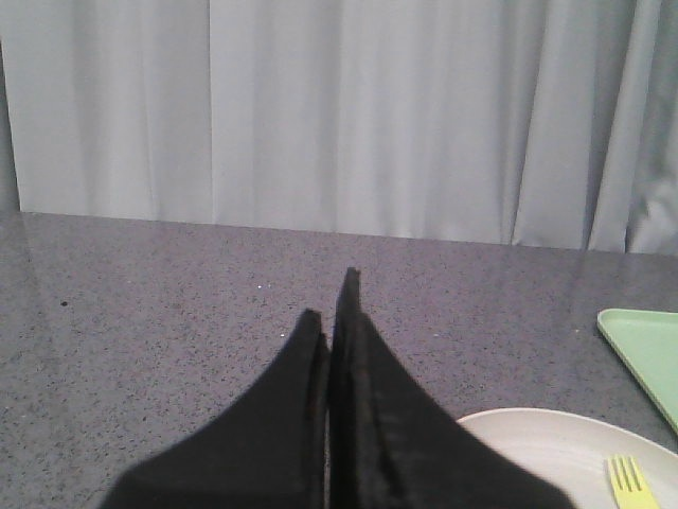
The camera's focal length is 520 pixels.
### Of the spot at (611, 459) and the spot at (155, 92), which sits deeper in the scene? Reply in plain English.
The farther one is the spot at (155, 92).

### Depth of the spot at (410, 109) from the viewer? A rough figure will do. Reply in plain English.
About 71cm from the camera.

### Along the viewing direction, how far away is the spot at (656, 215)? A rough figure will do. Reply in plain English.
75cm from the camera.

